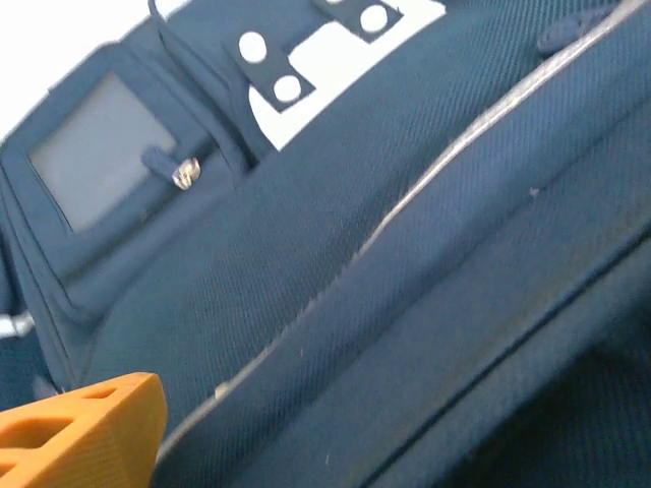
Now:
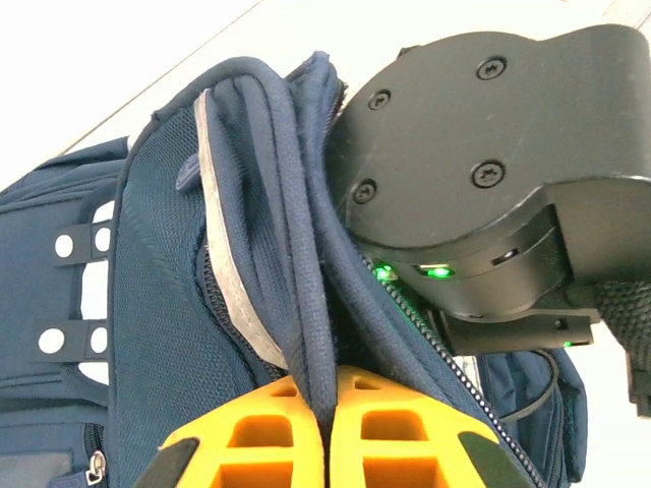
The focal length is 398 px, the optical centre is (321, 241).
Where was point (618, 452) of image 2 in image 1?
out of view
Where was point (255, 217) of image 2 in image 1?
moved
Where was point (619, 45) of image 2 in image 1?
out of view
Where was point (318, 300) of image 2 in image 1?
moved
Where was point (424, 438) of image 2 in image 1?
on the gripper
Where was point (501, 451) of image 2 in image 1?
on the gripper
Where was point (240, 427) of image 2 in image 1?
on the gripper
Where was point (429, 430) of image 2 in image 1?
on the gripper
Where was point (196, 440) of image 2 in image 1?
on the gripper
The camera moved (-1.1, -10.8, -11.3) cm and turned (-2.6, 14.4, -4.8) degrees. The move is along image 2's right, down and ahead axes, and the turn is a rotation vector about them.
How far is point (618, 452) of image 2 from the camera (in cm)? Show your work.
Match in image 1: out of view, so can't triangulate
Estimated depth ≈ 31.4 cm
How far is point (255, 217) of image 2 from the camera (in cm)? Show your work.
Match in image 1: it moved, so can't triangulate
Estimated depth ≈ 9.4 cm
